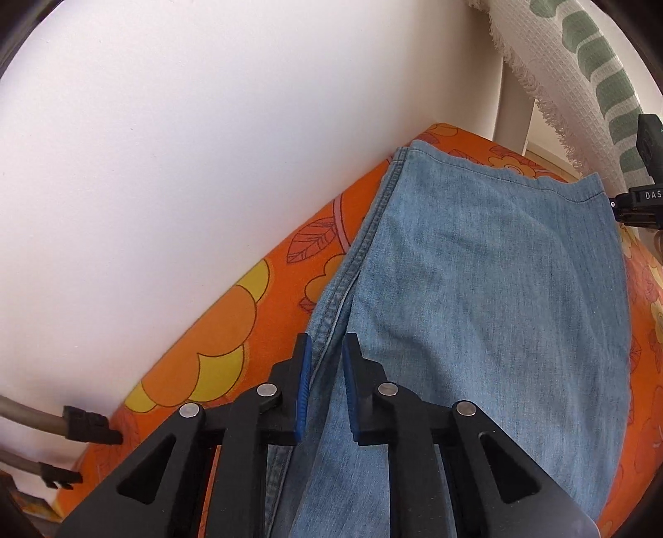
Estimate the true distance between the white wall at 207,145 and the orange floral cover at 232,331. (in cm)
11.0 centimetres
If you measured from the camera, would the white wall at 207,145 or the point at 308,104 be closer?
The white wall at 207,145
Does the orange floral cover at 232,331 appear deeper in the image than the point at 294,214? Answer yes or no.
No
